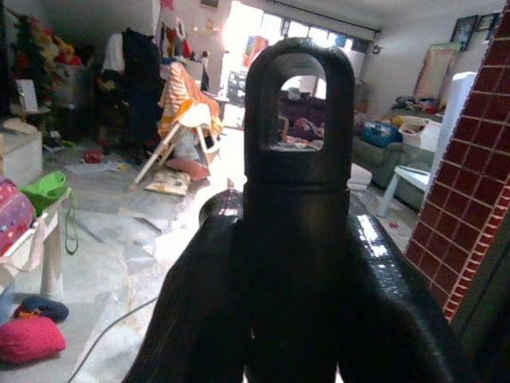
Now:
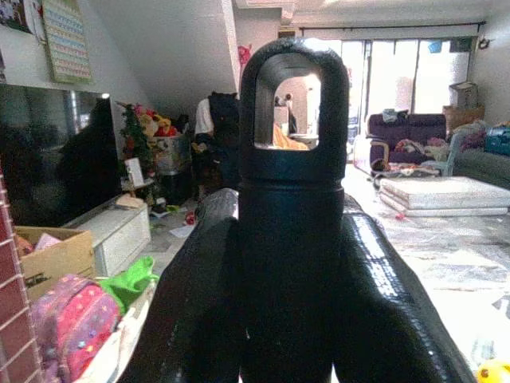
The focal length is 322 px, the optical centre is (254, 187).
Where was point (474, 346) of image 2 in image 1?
hidden
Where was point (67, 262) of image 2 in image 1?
out of view
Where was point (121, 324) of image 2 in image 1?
[36, 223]
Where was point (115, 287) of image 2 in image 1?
[28, 193]
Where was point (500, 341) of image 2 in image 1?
hidden
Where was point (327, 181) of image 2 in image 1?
on the gripper
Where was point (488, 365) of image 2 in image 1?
hidden
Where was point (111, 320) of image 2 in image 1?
[28, 216]
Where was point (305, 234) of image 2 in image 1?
on the gripper
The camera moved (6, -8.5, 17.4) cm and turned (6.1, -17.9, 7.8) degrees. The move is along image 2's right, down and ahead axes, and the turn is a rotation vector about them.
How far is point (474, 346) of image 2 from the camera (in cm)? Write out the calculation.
Same point in image 1: hidden, so can't triangulate
Depth by eye ≈ 121.1 cm
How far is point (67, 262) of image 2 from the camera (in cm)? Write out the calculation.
Same point in image 1: out of view, so can't triangulate
Depth by eye ≈ 81.6 cm
